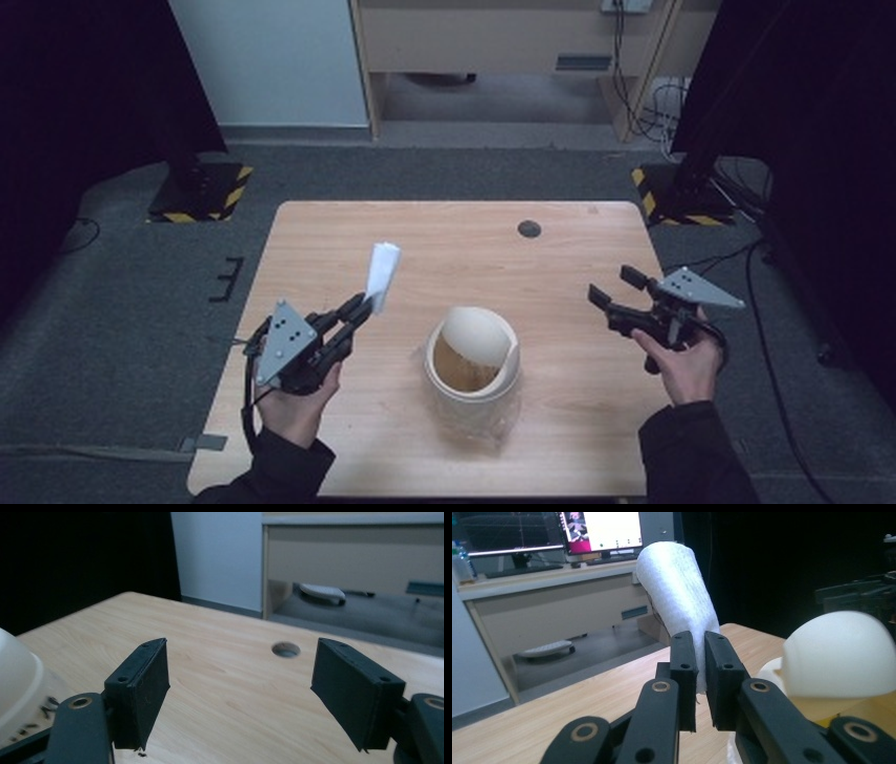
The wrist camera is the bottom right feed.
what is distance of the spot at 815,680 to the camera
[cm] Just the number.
16.9

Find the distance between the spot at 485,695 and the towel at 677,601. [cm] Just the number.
163.5

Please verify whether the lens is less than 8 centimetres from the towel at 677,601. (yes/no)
No.

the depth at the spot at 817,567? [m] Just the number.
1.111

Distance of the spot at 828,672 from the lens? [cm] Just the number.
16.6

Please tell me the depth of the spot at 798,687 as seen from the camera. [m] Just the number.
0.174

